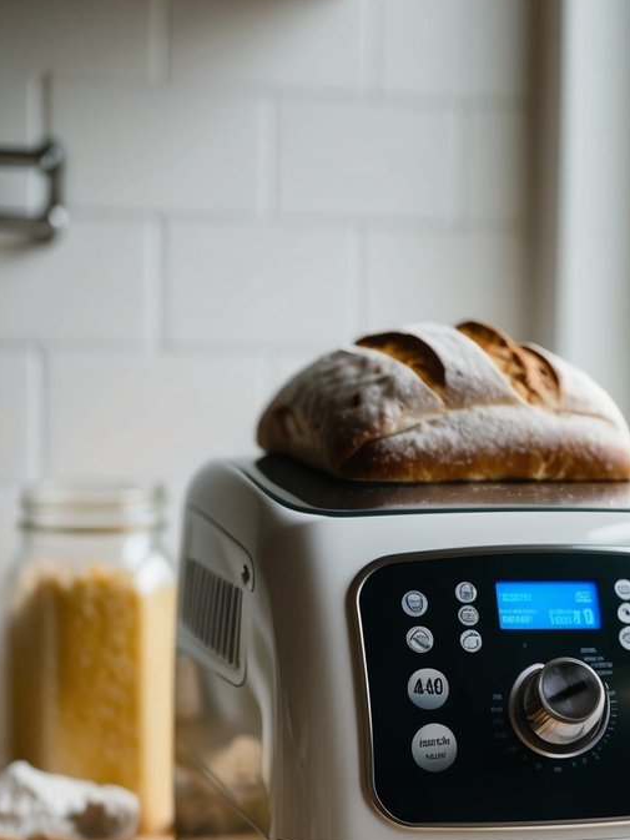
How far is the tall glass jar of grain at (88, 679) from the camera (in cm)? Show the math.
Edge pixels: (145, 484), (143, 834)
Actual span ≈ 28.4 cm
Span in the image = √((145 - 143)² + (834 - 484)²) = 350 px
Focal length ≈ 1610 px
Depth = focal length · actual span / span in the image = 1610 · 28.4 / 350 = 130.6 cm
